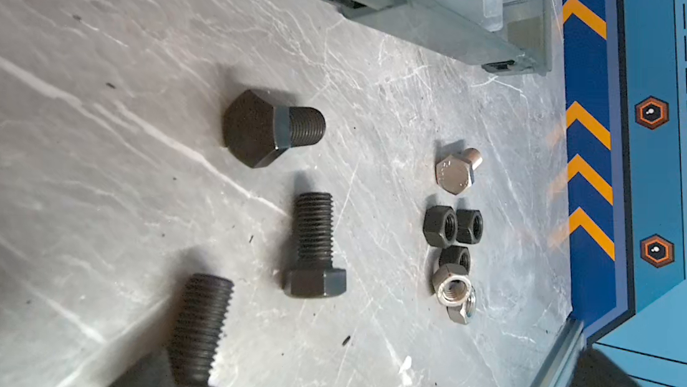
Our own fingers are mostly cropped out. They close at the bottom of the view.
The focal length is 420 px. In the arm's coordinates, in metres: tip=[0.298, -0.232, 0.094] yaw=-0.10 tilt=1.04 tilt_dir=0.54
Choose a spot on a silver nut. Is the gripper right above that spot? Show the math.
Silver nut: at (452, 288)
Where the gripper would land: (196, 319)
Gap right in the image ≈ 0.190 m
Gap up in the image ≈ -0.031 m, ignoring height (the point only appears above the landing spot because of the viewpoint)
Image right, in the arm's axes = (cos(yaw), sin(yaw)) = (cos(-0.10), sin(-0.10)) = (0.995, -0.100)
Image up, in the arm's axes = (-sin(yaw), cos(yaw)) = (0.100, 0.995)
Move = gap right · image right + gap up · image up = 0.190 · (0.995, -0.100) + (-0.031) · (0.100, 0.995) = (0.186, -0.050) m
Goal = tip + move = (0.298, -0.232) + (0.186, -0.050) = (0.484, -0.282) m
Length of the move = √(0.186² + (-0.050)²) = 0.193 m
Lined up (within 0.02 m)? 0.193 ≥ 0.02, so no
